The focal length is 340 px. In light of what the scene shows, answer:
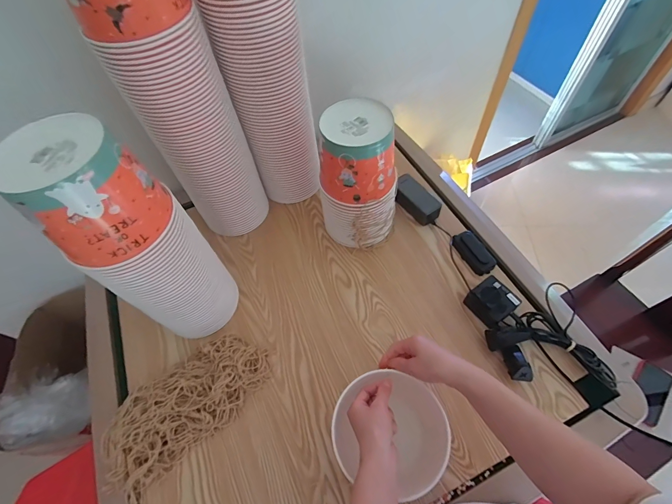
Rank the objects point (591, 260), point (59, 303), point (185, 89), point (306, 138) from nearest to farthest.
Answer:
point (185, 89), point (306, 138), point (59, 303), point (591, 260)

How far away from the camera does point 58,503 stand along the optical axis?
0.74m

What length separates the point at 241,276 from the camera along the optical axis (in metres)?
0.77

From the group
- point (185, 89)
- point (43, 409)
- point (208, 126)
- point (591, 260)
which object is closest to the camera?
point (185, 89)

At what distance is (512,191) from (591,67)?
745 millimetres

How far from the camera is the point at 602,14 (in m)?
1.65

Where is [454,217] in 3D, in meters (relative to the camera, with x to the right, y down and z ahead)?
(0.290, -0.084, 0.818)

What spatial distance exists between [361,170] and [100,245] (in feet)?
1.33

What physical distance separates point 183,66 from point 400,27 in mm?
1036

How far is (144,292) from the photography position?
525mm

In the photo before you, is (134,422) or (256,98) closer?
(134,422)

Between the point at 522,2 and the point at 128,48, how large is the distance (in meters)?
1.21

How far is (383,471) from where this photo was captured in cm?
40.8

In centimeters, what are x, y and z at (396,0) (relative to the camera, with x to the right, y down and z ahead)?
(21.6, -89.4, 119.2)

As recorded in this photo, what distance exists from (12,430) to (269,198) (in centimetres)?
85.4

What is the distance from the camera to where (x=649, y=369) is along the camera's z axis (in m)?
0.92

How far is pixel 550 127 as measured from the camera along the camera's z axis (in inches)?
76.33

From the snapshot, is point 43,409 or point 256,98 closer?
point 256,98

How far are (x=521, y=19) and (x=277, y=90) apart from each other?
101.0 centimetres

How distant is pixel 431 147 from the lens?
1495mm

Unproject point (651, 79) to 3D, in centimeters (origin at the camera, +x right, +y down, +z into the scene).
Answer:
(191.0, -104.3, 203.1)

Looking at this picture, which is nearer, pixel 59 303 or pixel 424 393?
pixel 424 393

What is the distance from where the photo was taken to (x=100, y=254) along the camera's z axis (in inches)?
16.78
